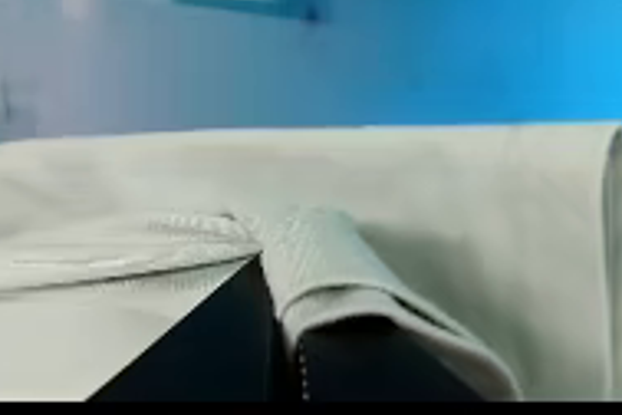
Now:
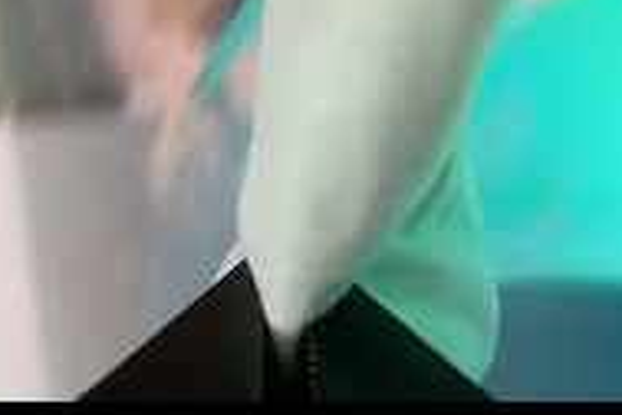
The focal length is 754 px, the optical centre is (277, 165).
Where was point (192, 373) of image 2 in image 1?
on the gripper
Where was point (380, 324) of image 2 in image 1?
on the gripper
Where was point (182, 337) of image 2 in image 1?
on the gripper
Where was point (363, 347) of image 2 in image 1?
on the gripper
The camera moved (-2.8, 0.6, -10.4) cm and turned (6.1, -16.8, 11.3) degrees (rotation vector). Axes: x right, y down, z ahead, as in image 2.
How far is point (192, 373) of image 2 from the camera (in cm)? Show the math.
In image 1: it moves with the camera, so can't triangulate
Estimated depth ≈ 10.7 cm
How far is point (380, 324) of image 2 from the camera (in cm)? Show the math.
In image 1: it moves with the camera, so can't triangulate
Estimated depth ≈ 12.3 cm
